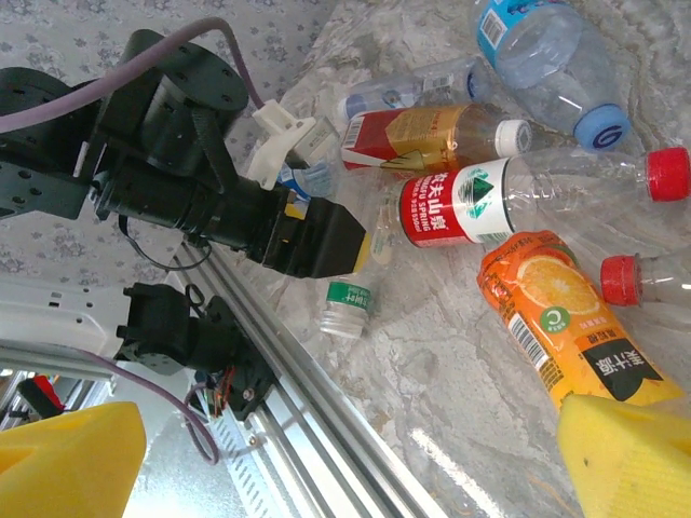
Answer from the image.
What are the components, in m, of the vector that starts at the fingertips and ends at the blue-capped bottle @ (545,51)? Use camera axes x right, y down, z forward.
[0.150, -0.193, 0.223]
